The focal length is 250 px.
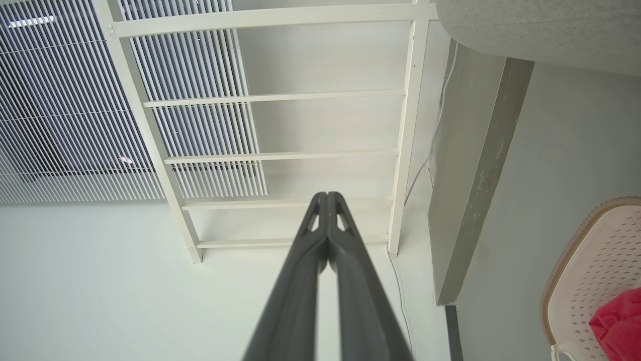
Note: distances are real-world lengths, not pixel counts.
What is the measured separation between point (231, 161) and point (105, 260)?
2.678 ft

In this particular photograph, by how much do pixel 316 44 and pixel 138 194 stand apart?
3.478 feet

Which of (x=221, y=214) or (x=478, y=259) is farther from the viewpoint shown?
(x=221, y=214)

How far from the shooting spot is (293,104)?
0.98 m

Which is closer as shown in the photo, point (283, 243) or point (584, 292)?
point (584, 292)

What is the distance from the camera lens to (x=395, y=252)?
103.0cm

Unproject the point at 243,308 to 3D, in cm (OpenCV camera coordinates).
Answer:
(-31.6, 52.8, 100.3)

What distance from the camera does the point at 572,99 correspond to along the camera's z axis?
461mm

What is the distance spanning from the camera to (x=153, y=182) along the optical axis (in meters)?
1.11

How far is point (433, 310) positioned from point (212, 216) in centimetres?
102.2

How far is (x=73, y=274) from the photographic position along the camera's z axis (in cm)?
107.1

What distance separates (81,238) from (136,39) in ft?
3.30

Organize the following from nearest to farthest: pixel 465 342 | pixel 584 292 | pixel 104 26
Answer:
1. pixel 584 292
2. pixel 104 26
3. pixel 465 342

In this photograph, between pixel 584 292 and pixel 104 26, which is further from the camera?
pixel 104 26

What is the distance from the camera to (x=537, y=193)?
0.57 m

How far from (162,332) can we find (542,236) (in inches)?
52.98

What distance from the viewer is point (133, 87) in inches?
28.41

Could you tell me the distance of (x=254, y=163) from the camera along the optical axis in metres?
0.91

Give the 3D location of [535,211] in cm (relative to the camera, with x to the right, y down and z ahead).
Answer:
(51.7, 7.5, 57.4)

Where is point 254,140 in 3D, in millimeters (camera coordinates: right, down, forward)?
(-226, -138, 839)

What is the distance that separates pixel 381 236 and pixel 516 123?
1.991ft

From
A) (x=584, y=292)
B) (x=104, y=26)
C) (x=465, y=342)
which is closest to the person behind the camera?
(x=584, y=292)

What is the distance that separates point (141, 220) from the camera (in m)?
1.13
